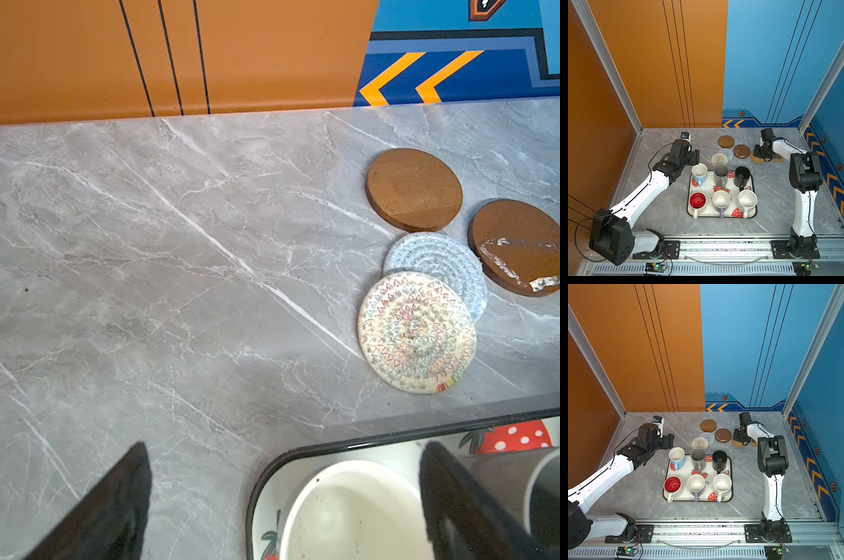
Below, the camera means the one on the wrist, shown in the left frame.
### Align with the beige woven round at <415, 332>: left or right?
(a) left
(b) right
b

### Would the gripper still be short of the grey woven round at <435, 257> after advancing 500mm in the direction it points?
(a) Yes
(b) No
b

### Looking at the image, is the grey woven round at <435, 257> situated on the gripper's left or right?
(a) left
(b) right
b

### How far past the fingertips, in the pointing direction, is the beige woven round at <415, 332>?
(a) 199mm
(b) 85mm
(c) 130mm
a

